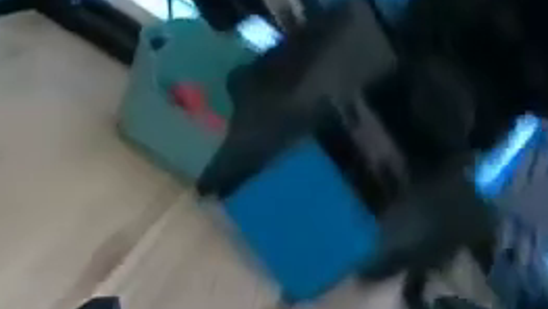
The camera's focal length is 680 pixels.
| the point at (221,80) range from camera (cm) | 58.9 |
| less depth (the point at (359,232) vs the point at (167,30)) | point at (359,232) |
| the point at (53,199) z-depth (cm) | 41.0 |
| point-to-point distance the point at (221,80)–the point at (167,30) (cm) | 6.7 |
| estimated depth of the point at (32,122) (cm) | 47.2 |
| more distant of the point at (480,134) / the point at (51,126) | point at (51,126) |
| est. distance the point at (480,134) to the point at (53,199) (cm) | 27.0 |
